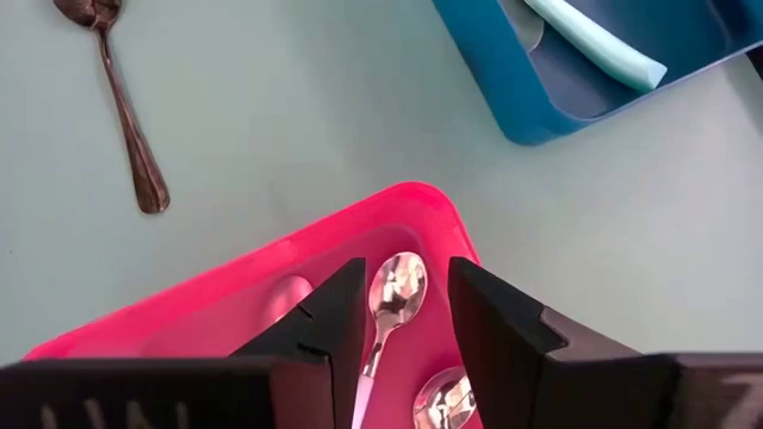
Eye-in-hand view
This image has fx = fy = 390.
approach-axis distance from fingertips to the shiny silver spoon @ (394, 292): 0.089 meters
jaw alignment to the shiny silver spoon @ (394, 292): left by 0.003 meters, down by 0.056 meters
